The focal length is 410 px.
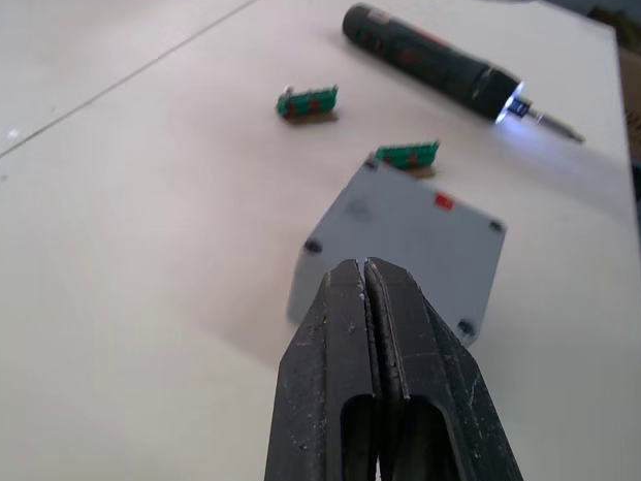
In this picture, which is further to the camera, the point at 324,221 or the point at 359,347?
the point at 324,221

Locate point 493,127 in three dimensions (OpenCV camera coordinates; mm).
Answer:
(152, -99, 352)

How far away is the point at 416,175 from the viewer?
286mm

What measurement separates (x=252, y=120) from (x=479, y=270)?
192 mm

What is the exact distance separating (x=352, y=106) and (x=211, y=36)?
5.59 inches

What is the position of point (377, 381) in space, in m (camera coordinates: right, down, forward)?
(0.009, 0.021, 0.061)

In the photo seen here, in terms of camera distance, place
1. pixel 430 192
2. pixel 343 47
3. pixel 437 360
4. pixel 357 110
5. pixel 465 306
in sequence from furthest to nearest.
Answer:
pixel 343 47
pixel 357 110
pixel 430 192
pixel 465 306
pixel 437 360

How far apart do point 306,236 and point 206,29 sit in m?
0.240

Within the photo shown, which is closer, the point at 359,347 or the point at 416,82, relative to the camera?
the point at 359,347

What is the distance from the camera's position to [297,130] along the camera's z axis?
0.295 meters

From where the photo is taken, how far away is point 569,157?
347mm

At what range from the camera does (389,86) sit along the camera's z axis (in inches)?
14.10

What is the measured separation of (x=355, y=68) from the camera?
36.6 centimetres

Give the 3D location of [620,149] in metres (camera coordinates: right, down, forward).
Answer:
(0.280, -0.085, 0.372)

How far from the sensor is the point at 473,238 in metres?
0.190

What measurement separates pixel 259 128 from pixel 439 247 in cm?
16.5

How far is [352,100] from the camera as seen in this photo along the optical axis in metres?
0.333

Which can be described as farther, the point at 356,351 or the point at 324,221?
the point at 324,221

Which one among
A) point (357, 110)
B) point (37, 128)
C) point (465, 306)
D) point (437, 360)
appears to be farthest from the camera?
point (357, 110)

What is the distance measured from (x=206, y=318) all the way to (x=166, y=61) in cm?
22.5

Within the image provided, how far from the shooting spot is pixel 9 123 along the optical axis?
0.808ft

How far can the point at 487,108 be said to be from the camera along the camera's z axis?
0.339 metres
